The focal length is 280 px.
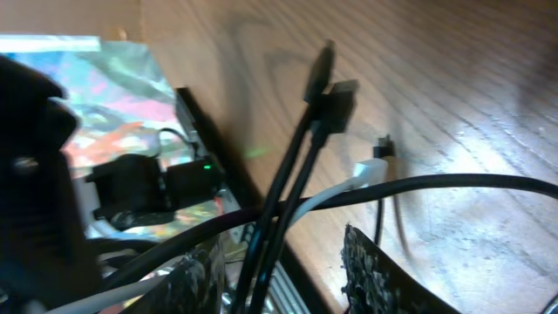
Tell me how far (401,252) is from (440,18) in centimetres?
15.0

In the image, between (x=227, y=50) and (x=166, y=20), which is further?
(x=166, y=20)

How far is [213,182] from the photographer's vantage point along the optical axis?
1.270 ft

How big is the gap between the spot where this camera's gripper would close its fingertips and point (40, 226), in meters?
0.09

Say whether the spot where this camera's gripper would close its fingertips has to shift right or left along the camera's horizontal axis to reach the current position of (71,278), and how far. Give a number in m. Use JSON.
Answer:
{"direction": "left", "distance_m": 0.066}

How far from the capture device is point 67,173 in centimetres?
11.9

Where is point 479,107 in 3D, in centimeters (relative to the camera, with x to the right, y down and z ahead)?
(10.3, -2.4, 14.2)

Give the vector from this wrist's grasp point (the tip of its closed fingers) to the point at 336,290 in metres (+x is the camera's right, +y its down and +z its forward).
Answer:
(0.058, 0.095, 0.175)

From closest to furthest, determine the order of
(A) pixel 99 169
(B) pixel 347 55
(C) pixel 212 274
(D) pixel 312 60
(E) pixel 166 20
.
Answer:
1. (C) pixel 212 274
2. (B) pixel 347 55
3. (D) pixel 312 60
4. (A) pixel 99 169
5. (E) pixel 166 20

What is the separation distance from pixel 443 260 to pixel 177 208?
0.31 meters

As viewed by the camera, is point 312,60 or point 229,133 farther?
point 229,133

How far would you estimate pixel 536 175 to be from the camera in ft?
0.42

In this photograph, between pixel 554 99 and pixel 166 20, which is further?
pixel 166 20

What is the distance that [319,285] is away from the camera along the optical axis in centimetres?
29.3

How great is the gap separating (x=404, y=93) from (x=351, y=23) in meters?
0.06

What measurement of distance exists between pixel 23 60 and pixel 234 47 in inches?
26.06

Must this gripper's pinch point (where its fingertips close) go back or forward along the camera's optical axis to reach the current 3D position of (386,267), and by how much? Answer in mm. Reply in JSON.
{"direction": "back", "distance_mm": 27}

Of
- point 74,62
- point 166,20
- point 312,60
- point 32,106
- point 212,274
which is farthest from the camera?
point 74,62

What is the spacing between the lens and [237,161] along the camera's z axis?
40.2cm

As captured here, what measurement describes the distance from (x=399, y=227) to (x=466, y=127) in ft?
0.27

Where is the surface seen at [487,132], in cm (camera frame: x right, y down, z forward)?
(10.6, -1.2, 14.1)

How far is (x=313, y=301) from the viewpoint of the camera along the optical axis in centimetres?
29.3

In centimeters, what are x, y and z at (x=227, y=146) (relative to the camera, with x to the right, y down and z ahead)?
(-7.3, -1.4, 42.1)

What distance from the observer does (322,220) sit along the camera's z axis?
267 mm

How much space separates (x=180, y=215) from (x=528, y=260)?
0.35 m

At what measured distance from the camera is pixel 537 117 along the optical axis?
0.407 ft

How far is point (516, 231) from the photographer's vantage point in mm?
139
